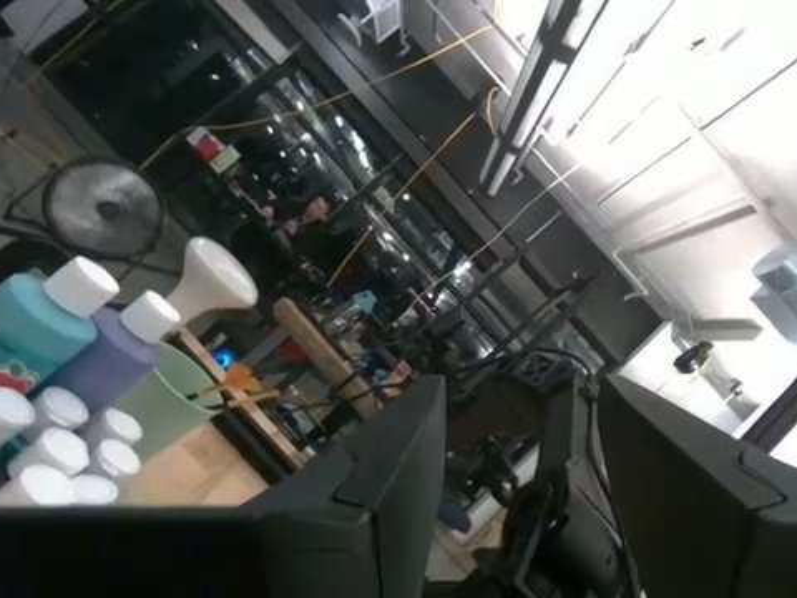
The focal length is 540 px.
Q1. Please find the distance between the teal tall bottle and the gripper's fingertips.
A1. 29.2 centimeters

Q2. Find the left/right offset of the cap at x=82, y=288 relative to the tips of the gripper.
A2. 22.6 centimeters left

Q3. Along the gripper's forward direction, how far do the fingertips have left to the cap at x=82, y=288?
A3. 17.5 centimeters

